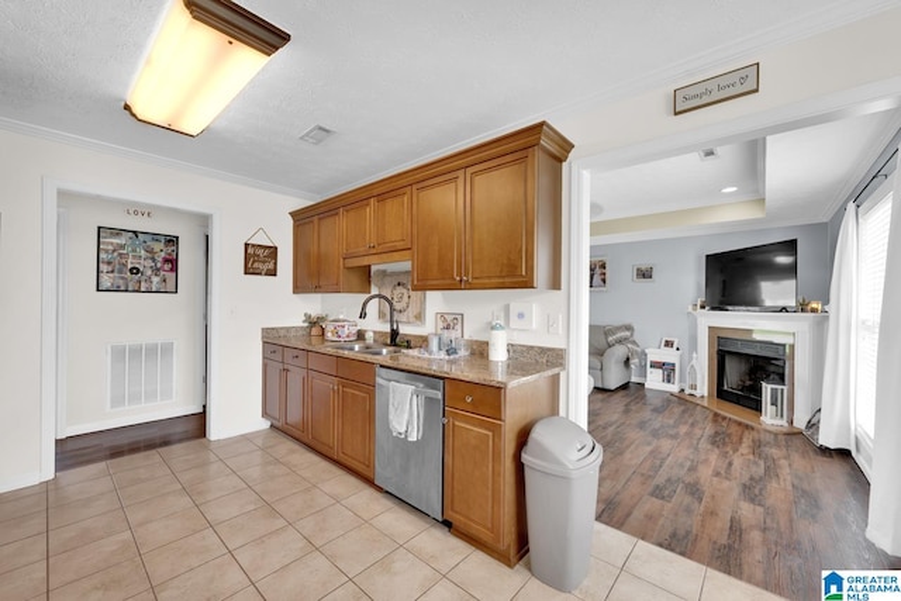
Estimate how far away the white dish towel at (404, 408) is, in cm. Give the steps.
Endpoints: (407, 384), (407, 440)
Actual size ≈ 34.0 cm
Size in pixels = 440 - 384 = 56 px
Focal length ≈ 370 px
Depth = focal length · actual size / size in pixels = 370 · 34.0 / 56 = 224.6 cm
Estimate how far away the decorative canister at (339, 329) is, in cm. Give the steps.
Endpoints: (323, 329), (358, 329)
Actual size ≈ 33.9 cm
Size in pixels = 358 - 323 = 35 px
Depth = focal length · actual size / size in pixels = 370 · 33.9 / 35 = 358.4 cm
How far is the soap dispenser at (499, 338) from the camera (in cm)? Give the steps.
Endpoints: (496, 320), (498, 362)
Actual size ≈ 27.4 cm
Size in pixels = √((498 - 496)² + (362 - 320)²) = 42 px
Depth = focal length · actual size / size in pixels = 370 · 27.4 / 42 = 241.4 cm
